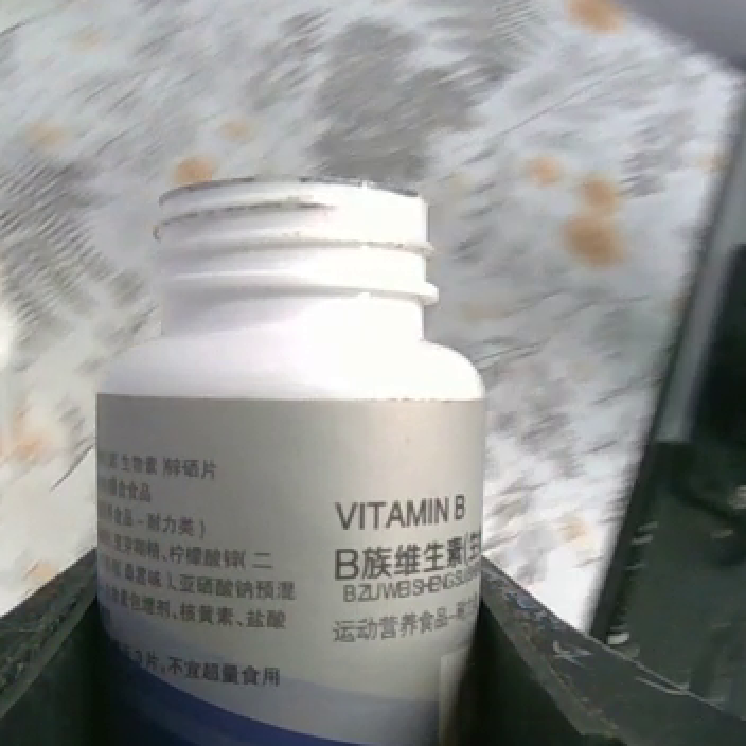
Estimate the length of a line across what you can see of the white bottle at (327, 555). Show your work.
Actual size ≈ 4.5 cm
Endpoints: (100, 555), (477, 555)
Apparent size = 477 - 100 = 377 px
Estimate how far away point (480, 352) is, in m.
0.49
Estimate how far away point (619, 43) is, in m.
0.65
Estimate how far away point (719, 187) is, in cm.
60.5
